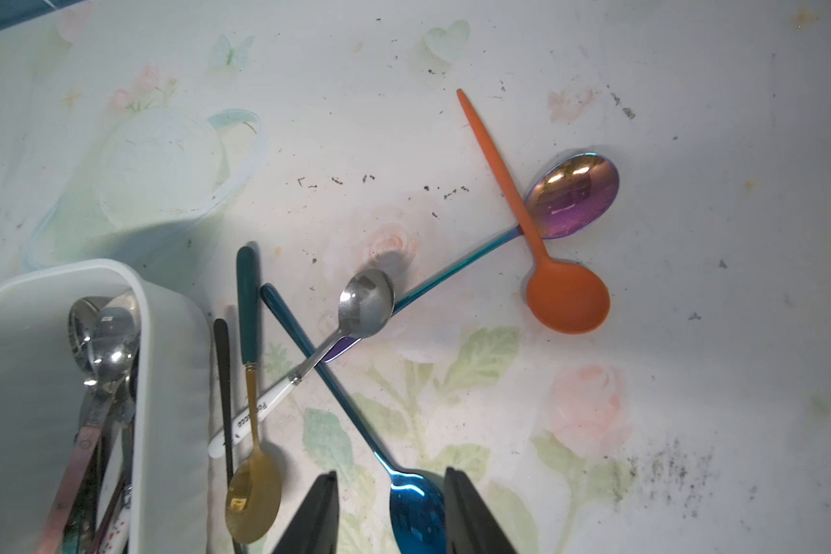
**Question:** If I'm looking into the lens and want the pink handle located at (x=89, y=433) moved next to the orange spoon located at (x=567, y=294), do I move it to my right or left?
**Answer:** left

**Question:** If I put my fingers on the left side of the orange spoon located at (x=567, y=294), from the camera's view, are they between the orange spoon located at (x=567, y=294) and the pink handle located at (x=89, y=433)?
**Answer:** yes

